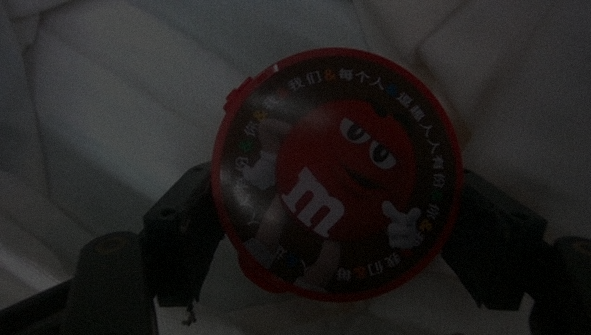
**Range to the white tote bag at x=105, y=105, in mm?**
144 mm.

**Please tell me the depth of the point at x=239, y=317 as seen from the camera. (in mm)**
142 mm.

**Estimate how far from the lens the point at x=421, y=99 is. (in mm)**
82 mm.

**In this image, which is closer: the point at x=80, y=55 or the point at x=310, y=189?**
The point at x=310, y=189.

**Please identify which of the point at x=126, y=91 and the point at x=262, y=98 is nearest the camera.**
The point at x=262, y=98.

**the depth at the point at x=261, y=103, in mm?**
82 mm.

